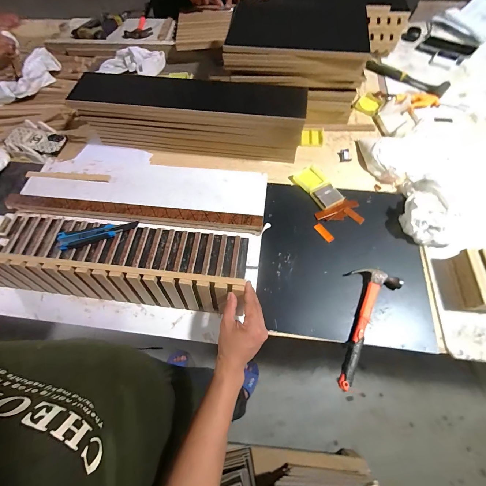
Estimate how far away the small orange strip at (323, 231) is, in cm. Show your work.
Opposite edges: (315, 224), (331, 241)
True size parallel to the image plane ~ 5.8 cm
Size in pixels = sqrt((331 - 315)**2 + (241 - 224)**2) = 23 px
Focal length ~ 240 px
Depth = focal length * true size / size in pixels = 240 * 5.8 / 23 = 60.5 cm
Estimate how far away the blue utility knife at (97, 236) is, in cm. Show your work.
Opposite edges: (55, 240), (137, 226)
True size parallel to the image plane ~ 19.0 cm
Size in pixels = sqrt((137 - 55)**2 + (240 - 226)**2) = 83 px
Depth = focal length * true size / size in pixels = 240 * 19.0 / 83 = 54.9 cm
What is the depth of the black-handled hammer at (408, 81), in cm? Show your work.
Opposite edges: (365, 68), (447, 90)
True size parallel to the image plane ~ 28.0 cm
Size in pixels = sqrt((447 - 365)**2 + (90 - 68)**2) = 85 px
Depth = focal length * true size / size in pixels = 240 * 28.0 / 85 = 79.1 cm
